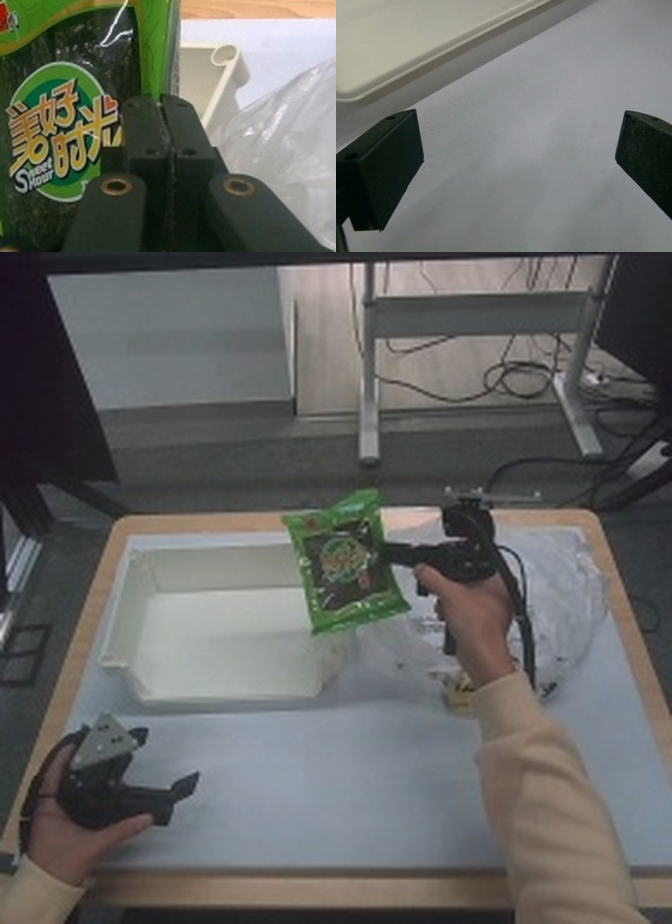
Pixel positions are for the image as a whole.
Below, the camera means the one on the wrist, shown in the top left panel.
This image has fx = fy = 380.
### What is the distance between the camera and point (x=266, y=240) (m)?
0.061 m or so.

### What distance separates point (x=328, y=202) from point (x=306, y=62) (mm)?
It's about 139 mm.

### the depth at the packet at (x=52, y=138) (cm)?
Around 14.1 cm.

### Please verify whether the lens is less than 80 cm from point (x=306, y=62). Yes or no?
yes

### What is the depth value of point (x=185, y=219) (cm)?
Somewhere near 8.3 cm.

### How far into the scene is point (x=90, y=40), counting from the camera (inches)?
5.1 in.

